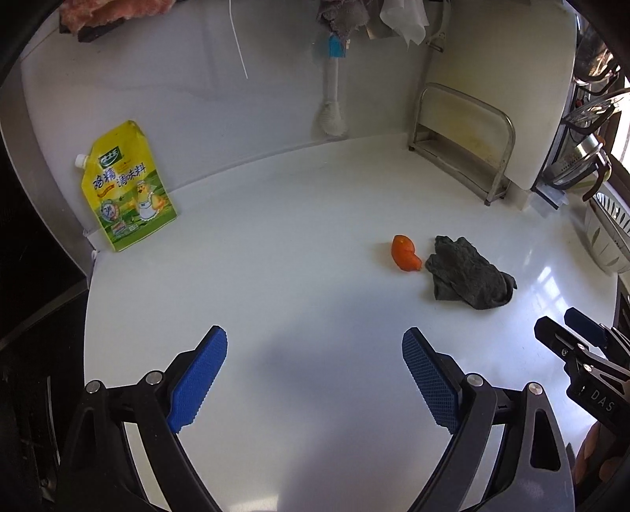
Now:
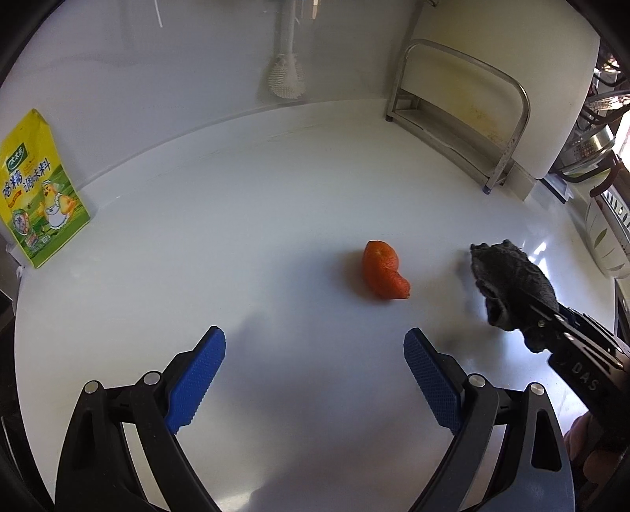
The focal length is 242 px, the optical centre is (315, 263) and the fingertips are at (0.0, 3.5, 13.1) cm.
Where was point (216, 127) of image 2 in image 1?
[281, 155]
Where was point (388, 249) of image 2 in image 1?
[408, 240]
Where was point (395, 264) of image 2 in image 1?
[412, 249]
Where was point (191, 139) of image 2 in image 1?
[261, 163]
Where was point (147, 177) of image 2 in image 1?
[225, 189]
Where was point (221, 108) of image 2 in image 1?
[284, 141]
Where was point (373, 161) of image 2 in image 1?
[398, 184]
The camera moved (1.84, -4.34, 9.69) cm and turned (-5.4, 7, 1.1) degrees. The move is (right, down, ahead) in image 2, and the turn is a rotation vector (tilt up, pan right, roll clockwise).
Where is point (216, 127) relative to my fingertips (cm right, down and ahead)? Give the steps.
In image 1: (281, 155)
Lens distortion: too large to triangulate
Depth ~ 24.1 cm
Right of the camera ~ -11.9 cm
Down from the camera ~ -16.5 cm
From the fingertips = (right, down, depth) - fingertips = (-11.9, -16.5, 24.1) - (0.0, 3.5, 13.1) = (-11.9, -20.0, 11.0) cm
Would closing now pinch that exact spot? no
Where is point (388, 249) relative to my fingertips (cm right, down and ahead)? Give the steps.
In image 1: (408, 240)
Lens distortion: too large to triangulate
Depth ~ 17.2 cm
Right of the camera ~ 5.4 cm
Down from the camera ~ -1.0 cm
From the fingertips = (right, down, depth) - fingertips = (5.4, -1.0, 17.2) - (0.0, 3.5, 13.1) = (5.4, -4.5, 4.1) cm
Would closing now pinch that exact spot? no
